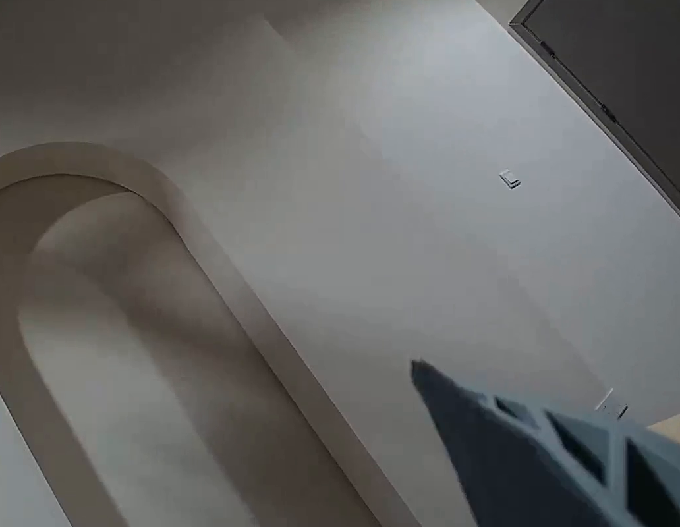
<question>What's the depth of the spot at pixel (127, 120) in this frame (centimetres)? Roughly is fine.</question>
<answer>Approx. 204 centimetres</answer>
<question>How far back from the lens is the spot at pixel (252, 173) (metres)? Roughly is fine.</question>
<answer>Approx. 2.17 metres</answer>
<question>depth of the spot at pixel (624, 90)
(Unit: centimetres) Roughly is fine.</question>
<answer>Approx. 354 centimetres</answer>
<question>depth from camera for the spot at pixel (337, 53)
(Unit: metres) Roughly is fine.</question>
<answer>Approx. 3.05 metres</answer>
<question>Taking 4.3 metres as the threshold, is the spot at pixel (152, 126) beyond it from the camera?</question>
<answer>No</answer>
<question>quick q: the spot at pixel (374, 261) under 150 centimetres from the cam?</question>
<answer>No</answer>
